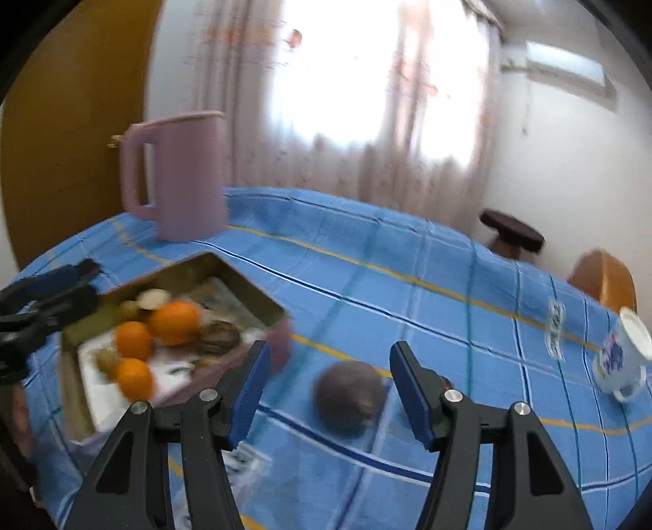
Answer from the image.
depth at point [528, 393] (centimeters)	17.7
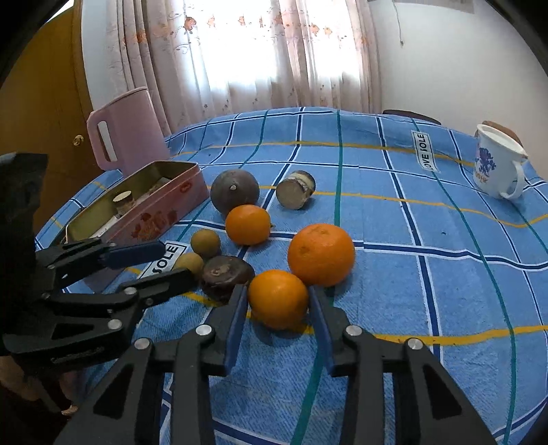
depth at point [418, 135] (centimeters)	27.9
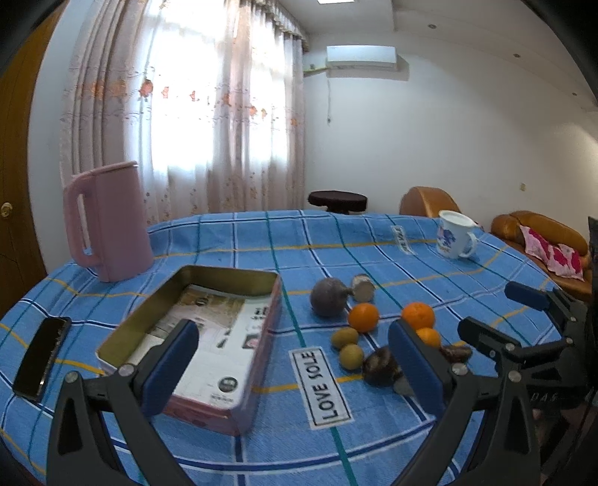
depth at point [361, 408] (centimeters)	16.0
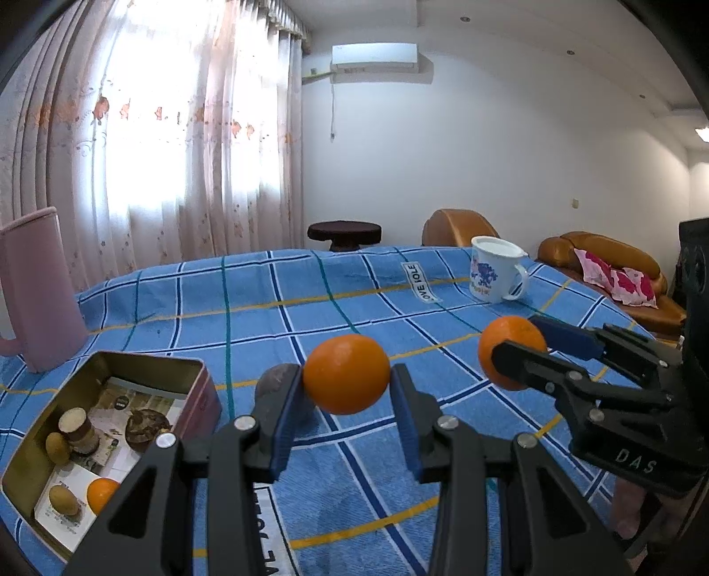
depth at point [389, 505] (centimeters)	13.5
